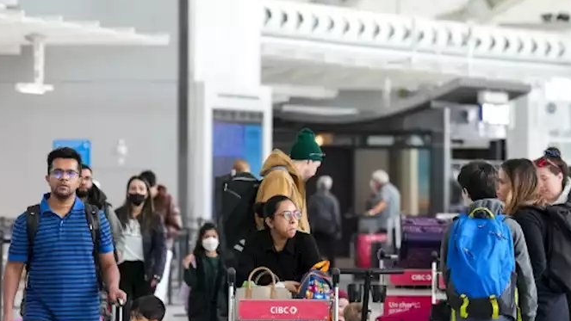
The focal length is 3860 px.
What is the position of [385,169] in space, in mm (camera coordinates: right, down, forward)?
(1385, 131, 53452)

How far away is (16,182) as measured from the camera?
151 ft

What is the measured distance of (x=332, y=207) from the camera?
166ft

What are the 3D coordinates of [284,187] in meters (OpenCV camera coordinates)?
(0.00, 0.13, 18.85)

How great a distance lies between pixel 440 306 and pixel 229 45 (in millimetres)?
26552

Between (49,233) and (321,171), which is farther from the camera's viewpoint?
(321,171)

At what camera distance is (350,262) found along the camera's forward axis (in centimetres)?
5851

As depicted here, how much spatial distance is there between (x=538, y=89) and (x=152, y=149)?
6.92 metres

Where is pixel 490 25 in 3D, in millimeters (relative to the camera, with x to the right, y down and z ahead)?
(3700, -2442, 69582)

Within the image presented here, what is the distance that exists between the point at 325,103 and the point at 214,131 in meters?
27.2

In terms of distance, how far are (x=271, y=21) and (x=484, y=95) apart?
4557 millimetres

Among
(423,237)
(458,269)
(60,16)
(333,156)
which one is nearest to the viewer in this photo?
(458,269)

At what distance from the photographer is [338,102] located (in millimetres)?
74138

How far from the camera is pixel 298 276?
60.5ft

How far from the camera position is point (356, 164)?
54.7m

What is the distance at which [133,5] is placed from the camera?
150ft

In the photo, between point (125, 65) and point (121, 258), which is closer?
point (121, 258)

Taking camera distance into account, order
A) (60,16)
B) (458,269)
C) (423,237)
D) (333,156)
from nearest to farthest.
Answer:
(458,269), (423,237), (60,16), (333,156)

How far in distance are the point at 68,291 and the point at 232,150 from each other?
3011cm

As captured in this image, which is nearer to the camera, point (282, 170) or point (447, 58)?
point (282, 170)

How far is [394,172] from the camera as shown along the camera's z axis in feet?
174

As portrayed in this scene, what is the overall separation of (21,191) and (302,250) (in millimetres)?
27905

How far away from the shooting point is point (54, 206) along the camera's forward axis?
57.0 ft
